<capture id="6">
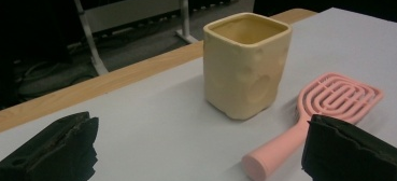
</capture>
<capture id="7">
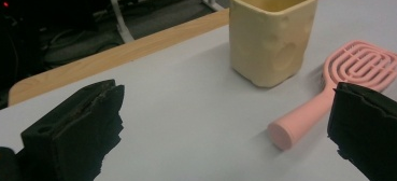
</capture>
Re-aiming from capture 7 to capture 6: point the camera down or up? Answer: up
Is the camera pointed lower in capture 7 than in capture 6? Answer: yes
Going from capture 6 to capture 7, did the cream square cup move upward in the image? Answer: yes
